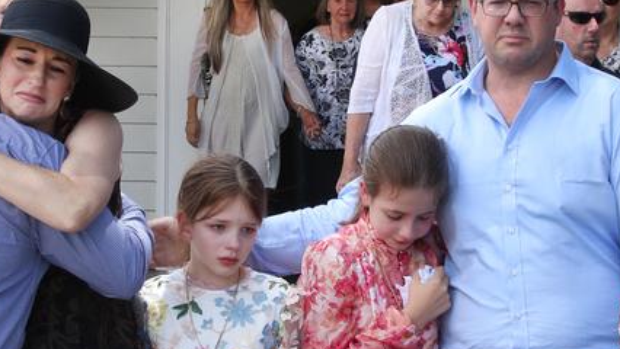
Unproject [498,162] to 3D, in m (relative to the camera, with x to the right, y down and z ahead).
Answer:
(0.42, -0.03, 2.80)

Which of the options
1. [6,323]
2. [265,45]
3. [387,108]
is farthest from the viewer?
[265,45]

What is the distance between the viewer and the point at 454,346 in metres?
2.86

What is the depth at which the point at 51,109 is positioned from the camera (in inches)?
105

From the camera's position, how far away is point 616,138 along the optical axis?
8.83ft

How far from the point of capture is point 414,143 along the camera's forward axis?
2.81m

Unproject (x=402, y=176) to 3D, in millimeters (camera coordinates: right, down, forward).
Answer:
(207, 5, 2800)

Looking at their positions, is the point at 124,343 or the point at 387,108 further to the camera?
the point at 387,108

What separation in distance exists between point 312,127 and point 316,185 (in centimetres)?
34

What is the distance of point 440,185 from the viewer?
2.81m

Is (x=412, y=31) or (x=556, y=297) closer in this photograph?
(x=556, y=297)

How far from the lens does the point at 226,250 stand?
2933 millimetres

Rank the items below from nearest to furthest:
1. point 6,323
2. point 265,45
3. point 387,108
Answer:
point 6,323 < point 387,108 < point 265,45

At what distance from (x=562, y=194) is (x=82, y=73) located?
1.07 meters

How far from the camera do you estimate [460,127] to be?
2.89 m

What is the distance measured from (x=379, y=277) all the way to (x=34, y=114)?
0.86 metres

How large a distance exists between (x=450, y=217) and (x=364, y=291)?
260 millimetres

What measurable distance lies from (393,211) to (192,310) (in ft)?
1.76

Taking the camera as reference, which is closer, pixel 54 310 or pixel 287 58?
pixel 54 310

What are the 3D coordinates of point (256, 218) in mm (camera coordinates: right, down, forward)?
(-127, 106, 2984)

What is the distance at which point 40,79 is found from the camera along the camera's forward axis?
262cm

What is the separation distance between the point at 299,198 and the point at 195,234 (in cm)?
423

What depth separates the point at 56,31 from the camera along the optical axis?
8.62 ft
